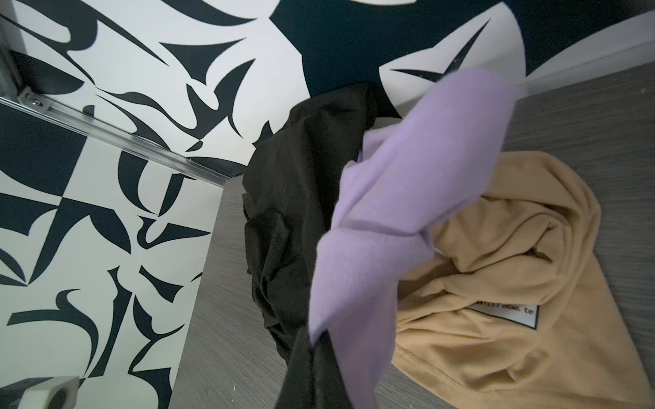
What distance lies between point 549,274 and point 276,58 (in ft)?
1.011

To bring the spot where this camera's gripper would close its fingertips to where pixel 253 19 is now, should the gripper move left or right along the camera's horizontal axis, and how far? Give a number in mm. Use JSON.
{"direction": "left", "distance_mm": 60}

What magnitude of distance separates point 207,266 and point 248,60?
457mm

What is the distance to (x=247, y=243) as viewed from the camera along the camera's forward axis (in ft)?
0.892

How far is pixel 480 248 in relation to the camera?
175 mm

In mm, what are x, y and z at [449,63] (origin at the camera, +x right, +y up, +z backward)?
(137, 135, -230)

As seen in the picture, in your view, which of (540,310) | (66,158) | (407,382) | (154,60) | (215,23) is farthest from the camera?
(66,158)

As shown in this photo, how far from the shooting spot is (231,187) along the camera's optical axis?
60.1cm

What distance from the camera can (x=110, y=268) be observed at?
51.4 centimetres

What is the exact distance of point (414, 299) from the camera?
0.207 meters

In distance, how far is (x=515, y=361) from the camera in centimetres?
15.8

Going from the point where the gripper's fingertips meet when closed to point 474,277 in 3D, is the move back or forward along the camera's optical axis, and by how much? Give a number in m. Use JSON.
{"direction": "forward", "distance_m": 0.083}

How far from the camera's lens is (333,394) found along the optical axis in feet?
0.200

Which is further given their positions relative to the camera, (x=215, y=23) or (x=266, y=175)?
(x=266, y=175)

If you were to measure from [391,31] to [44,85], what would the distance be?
1.892ft

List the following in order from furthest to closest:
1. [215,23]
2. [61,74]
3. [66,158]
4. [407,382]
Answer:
1. [66,158]
2. [61,74]
3. [215,23]
4. [407,382]

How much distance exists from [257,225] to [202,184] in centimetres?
47.3

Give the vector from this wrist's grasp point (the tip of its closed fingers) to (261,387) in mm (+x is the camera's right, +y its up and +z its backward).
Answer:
(-73, -193, -236)

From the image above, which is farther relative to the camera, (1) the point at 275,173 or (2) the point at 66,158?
(2) the point at 66,158

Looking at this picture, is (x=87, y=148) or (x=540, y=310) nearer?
(x=540, y=310)

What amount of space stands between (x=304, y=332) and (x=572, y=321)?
0.182 meters

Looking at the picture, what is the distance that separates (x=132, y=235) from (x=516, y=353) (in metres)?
0.689

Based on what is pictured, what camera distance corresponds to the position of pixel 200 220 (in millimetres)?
652

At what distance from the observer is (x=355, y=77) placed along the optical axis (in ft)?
0.888

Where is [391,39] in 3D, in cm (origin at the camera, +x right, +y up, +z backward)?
(7.6, 15.2, -22.1)

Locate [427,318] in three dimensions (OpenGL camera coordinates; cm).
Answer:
(9.9, -9.1, -19.8)

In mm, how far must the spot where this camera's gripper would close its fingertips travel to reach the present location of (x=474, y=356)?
157
